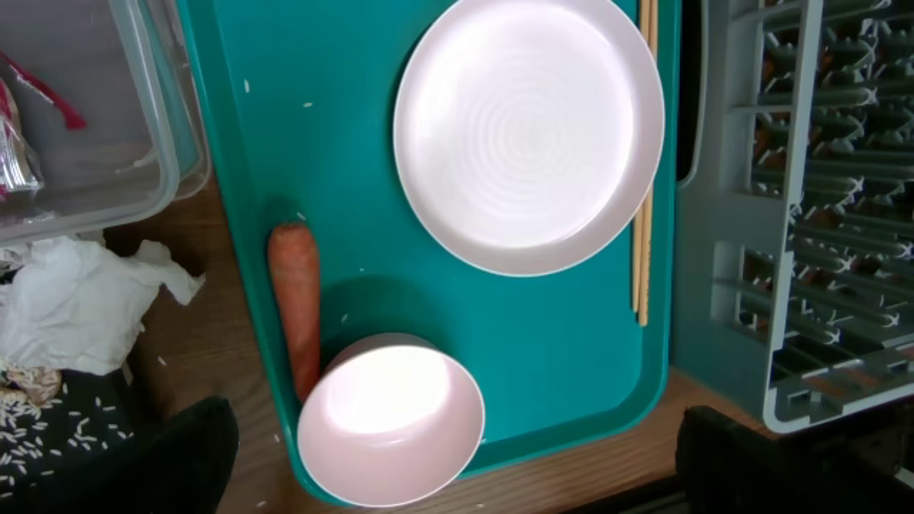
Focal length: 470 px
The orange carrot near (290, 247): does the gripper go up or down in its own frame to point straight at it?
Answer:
down
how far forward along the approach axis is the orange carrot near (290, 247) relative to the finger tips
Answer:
0.173 m
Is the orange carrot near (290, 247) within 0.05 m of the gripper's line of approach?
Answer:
no
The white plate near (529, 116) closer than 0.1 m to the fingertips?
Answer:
no
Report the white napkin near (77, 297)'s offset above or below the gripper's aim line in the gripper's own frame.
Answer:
down by 0.041 m
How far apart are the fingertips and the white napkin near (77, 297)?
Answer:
0.219 m
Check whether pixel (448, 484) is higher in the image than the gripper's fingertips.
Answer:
no
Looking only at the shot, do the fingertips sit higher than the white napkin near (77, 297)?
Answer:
no
